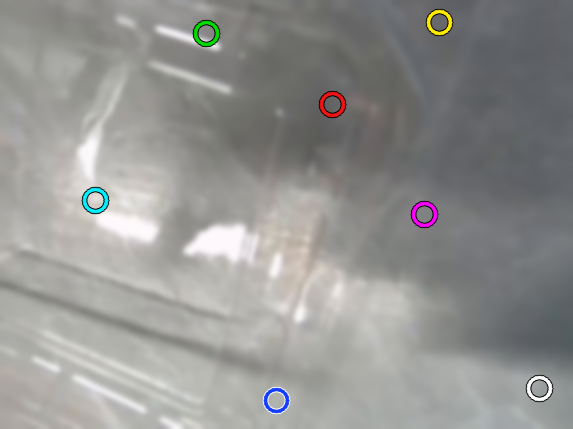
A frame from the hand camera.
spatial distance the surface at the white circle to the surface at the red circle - 2.8in.
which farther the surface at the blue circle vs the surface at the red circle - The surface at the blue circle.
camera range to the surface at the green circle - 3.9in.
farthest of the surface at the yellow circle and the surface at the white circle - The surface at the white circle.
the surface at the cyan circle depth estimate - 4.6in.
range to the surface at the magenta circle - 4.3in.
